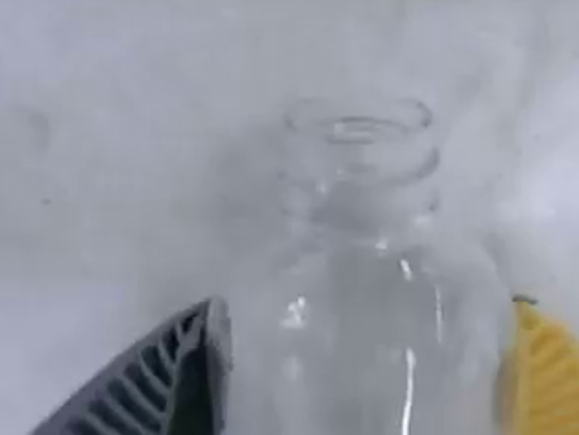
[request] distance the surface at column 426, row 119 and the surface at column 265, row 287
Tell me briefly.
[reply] Best guess: 1.4 in.
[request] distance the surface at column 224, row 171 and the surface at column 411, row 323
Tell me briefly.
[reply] Best guess: 1.4 in.
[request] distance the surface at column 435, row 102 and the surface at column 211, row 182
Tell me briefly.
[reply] Best guess: 1.4 in.
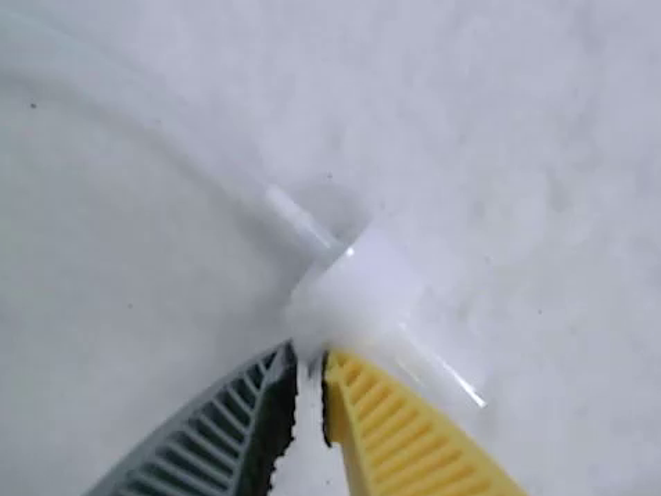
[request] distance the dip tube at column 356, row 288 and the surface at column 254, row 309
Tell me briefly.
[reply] Best guess: 1.1 in.
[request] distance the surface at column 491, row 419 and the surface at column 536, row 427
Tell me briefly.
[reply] Best guess: 0.4 in.
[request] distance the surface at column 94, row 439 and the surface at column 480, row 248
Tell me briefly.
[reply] Best guess: 4.0 in.
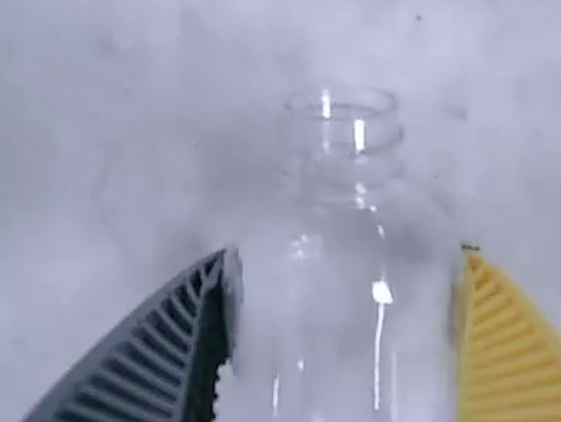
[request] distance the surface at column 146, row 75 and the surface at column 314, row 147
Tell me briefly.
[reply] Best guess: 1.4 in.
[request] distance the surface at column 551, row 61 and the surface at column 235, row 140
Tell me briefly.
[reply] Best guess: 2.4 in.
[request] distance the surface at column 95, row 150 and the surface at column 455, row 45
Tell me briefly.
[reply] Best guess: 2.9 in.
